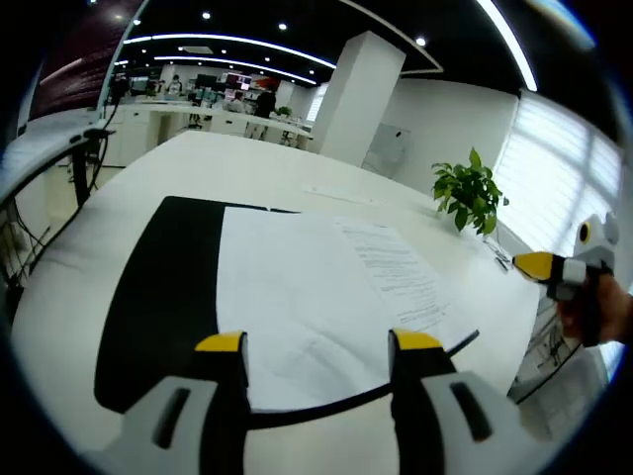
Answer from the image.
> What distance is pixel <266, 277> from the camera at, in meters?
Its depth is about 0.219 m.
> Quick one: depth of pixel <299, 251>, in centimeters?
I'd say 27.6 cm.
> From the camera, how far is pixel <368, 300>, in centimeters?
Roughly 23.6 cm.
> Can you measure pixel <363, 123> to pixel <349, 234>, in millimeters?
Just about 2847 mm.
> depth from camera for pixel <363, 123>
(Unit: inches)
Maybe 103.1 in.
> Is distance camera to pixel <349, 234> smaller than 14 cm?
No
